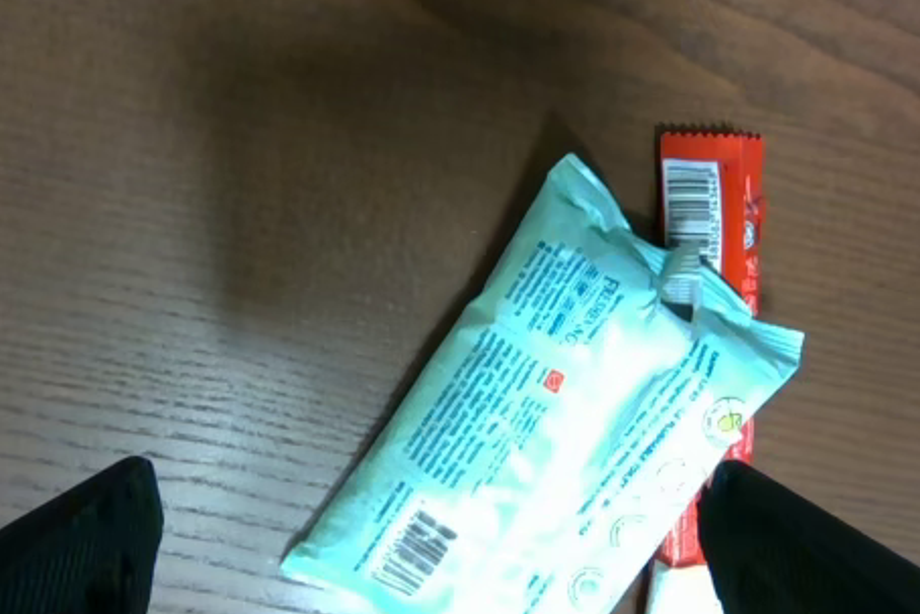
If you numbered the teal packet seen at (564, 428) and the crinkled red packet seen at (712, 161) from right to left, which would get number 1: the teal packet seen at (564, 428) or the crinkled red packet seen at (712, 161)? The crinkled red packet.
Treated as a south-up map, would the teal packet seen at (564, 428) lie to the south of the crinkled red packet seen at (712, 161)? No.
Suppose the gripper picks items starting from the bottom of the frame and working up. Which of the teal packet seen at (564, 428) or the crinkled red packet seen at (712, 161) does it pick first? The teal packet.
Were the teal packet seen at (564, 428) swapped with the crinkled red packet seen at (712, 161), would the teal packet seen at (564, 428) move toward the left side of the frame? No.
